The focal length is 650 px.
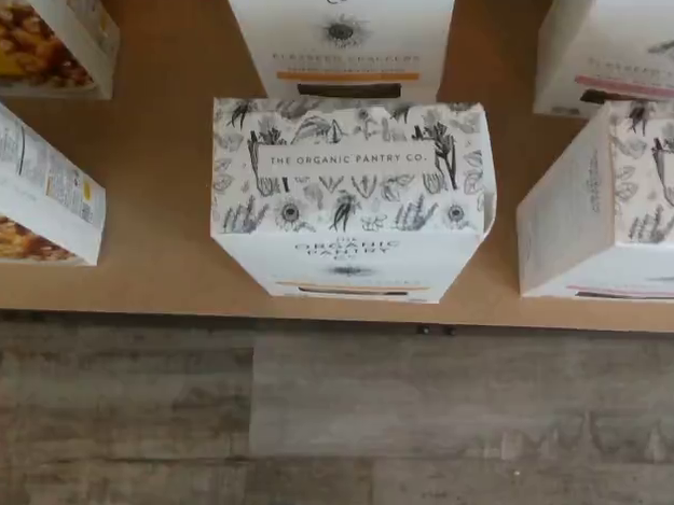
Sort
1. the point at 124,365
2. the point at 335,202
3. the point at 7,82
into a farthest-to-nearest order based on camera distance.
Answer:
the point at 124,365 > the point at 7,82 > the point at 335,202

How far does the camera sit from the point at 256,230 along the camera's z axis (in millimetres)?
281

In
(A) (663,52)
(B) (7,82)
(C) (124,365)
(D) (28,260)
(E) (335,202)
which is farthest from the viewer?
(C) (124,365)

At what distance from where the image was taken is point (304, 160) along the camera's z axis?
11.13 inches

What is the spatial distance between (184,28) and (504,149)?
0.858 feet

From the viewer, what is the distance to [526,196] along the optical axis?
1.421ft

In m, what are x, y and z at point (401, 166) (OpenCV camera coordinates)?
(0.028, -0.037, 0.278)

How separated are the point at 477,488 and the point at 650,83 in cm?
30.9

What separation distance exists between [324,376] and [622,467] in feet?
0.776

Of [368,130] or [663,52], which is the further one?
[663,52]

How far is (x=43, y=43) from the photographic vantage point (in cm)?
41.7

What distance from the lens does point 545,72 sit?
0.451m

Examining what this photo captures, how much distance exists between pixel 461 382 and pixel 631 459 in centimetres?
13.7

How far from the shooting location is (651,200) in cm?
27.6

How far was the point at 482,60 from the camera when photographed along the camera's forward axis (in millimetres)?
495

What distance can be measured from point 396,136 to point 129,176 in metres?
0.271

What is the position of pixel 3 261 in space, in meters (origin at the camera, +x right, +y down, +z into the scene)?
(-0.232, 0.006, 0.460)

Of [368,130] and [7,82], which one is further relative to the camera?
[7,82]

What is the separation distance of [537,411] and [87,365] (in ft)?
1.177

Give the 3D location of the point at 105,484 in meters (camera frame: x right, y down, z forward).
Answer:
(-0.179, 0.179, 0.506)

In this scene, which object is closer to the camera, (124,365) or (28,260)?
(28,260)

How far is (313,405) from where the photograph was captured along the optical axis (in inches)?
20.17

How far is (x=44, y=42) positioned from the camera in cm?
41.5
